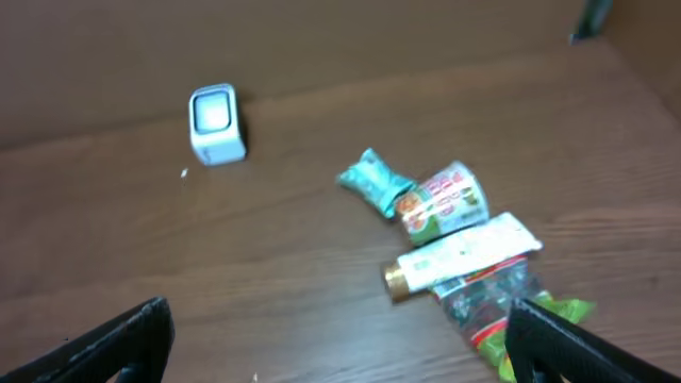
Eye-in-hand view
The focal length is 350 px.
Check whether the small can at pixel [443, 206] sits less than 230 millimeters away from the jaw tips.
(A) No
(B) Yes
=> A
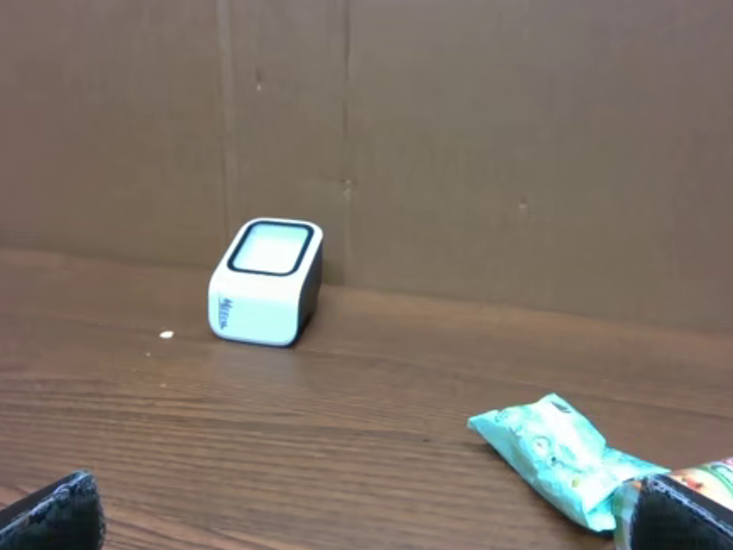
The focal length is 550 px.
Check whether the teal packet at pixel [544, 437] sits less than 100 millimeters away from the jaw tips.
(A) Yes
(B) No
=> B
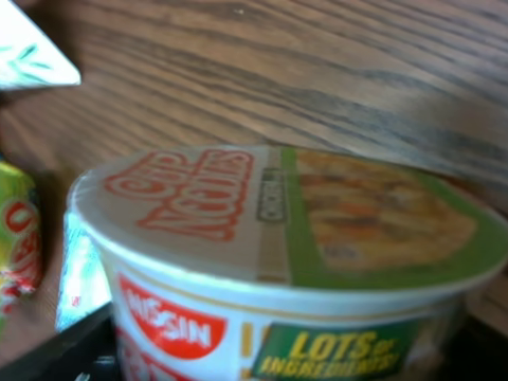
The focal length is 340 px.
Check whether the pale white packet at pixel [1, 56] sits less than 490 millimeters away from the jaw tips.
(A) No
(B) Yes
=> B
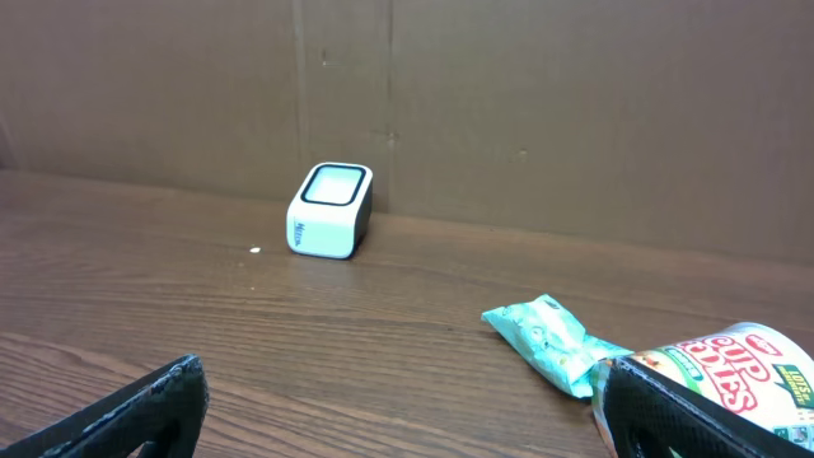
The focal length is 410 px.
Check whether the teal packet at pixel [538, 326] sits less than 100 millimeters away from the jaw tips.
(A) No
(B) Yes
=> A
